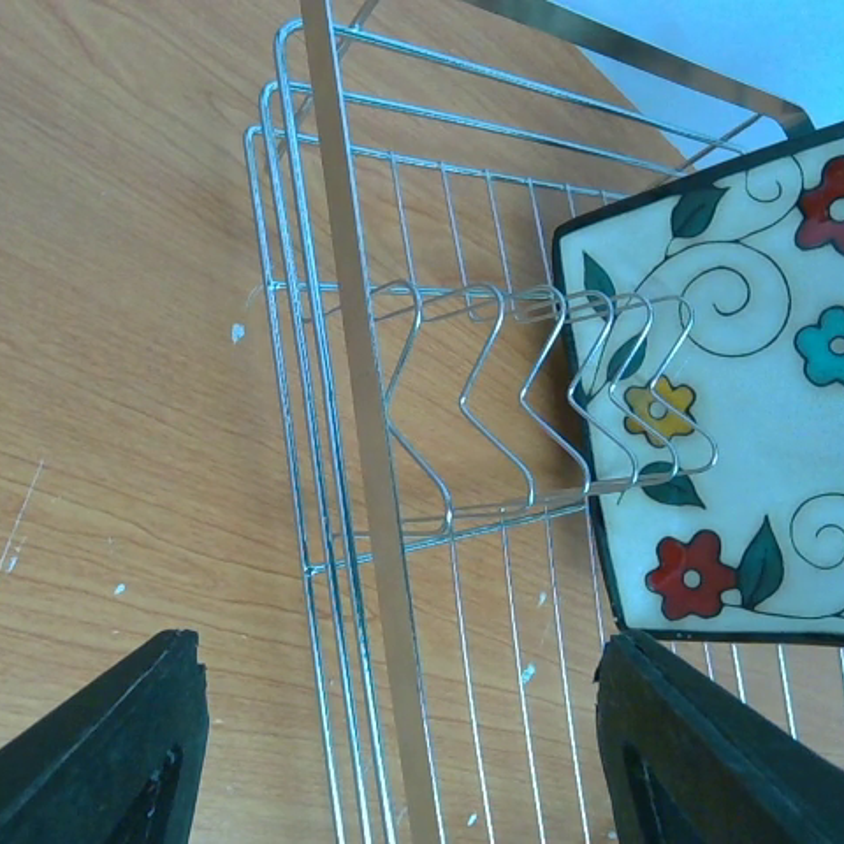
Q1. Determine whether a 500 mm forward translation of the gripper leaves the fingertips short of the point level with the square plate at (811, 250). (yes/no)
A1. No

Q2. Versus the square plate at (811, 250), is the dish rack at (417, 312) further right or further left in the image?
A2. Left

Q3. As seen in this image, should the gripper go down or up to line up with the square plate at (811, 250)?
A3. Up

